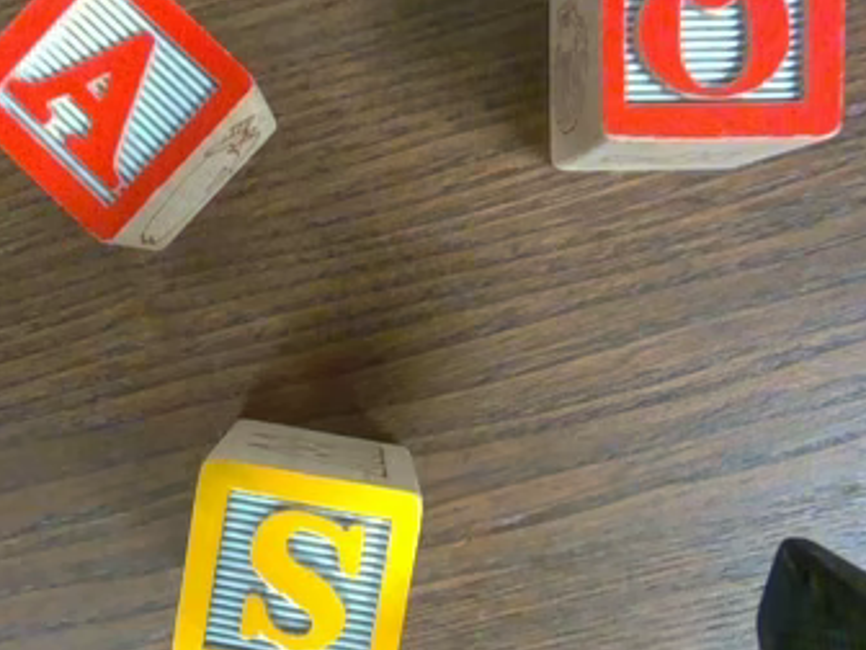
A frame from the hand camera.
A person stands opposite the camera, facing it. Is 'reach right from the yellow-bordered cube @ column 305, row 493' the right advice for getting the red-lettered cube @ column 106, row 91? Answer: Yes
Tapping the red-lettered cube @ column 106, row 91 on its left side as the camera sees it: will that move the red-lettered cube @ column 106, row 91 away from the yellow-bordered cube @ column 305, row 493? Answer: No
